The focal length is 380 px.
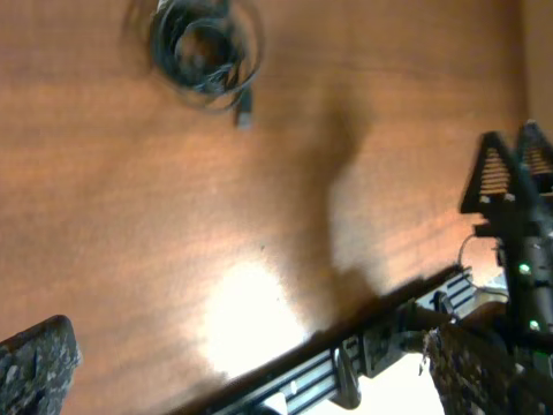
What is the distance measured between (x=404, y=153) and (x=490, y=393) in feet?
1.73

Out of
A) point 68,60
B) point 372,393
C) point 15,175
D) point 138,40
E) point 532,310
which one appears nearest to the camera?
point 15,175

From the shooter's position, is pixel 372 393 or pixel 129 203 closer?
pixel 129 203

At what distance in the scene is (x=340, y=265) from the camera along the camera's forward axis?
0.49 meters

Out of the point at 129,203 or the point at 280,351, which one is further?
the point at 280,351

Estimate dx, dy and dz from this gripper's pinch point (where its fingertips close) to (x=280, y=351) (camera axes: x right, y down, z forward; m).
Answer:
(0.009, 0.131, 0.334)

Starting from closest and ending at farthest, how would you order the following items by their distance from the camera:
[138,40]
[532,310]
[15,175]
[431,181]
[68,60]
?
[15,175] → [68,60] → [138,40] → [532,310] → [431,181]

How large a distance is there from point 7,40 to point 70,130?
0.248 ft

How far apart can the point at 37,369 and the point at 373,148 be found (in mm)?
498

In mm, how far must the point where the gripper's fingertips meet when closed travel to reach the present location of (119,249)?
260

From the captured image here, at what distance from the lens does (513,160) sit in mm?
341

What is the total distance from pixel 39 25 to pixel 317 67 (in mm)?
295

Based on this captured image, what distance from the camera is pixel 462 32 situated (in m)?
0.67

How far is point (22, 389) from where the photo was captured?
0.07 metres

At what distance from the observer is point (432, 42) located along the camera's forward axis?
2.007ft

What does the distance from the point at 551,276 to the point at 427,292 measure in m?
0.21

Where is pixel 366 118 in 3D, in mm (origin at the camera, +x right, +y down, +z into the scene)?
(123, -122, 515)

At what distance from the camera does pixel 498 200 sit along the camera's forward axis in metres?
0.35

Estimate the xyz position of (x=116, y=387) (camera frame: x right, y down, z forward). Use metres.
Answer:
(-0.140, 0.158, 0.319)

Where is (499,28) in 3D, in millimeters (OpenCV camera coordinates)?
(443, -356, 756)

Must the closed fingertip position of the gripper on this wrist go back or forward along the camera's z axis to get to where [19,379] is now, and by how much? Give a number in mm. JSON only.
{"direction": "back", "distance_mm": 24}

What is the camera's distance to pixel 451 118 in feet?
2.12

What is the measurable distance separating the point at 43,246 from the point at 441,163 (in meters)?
0.58

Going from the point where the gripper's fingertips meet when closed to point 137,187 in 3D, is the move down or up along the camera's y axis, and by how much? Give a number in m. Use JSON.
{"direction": "up", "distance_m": 0.052}

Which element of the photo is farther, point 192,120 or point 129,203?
point 192,120

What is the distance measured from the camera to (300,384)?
42.1 centimetres

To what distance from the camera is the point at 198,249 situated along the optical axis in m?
0.36
